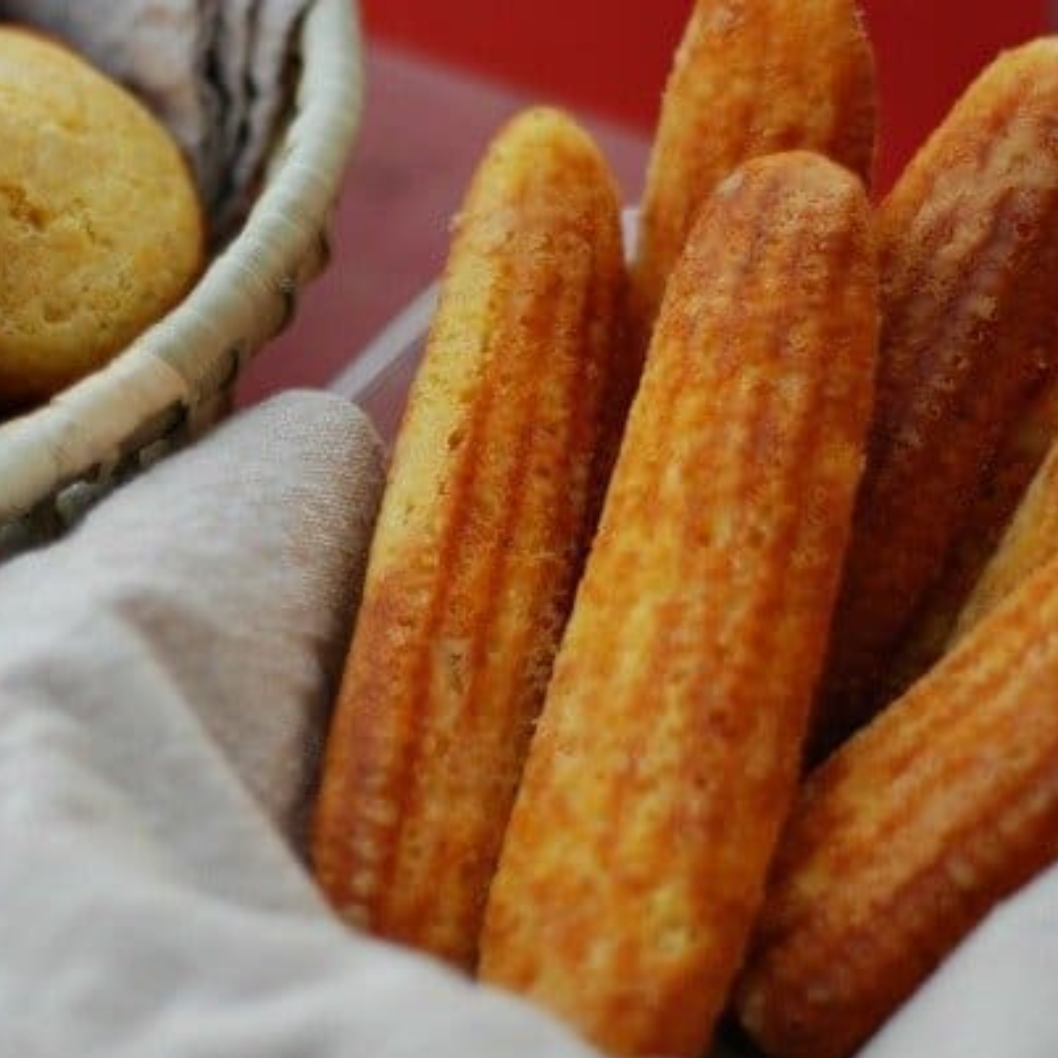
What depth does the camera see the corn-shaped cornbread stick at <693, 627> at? Roughly 36.2 cm.
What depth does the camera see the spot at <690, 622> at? Roughly 36.2 cm.
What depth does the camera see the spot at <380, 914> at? Roughly 37.1 cm.
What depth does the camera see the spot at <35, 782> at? Roughly 34.6 cm.
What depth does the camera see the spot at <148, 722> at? Roughly 36.1 cm.
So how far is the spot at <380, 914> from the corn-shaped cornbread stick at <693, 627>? Roughly 5.2 cm in a straight line.
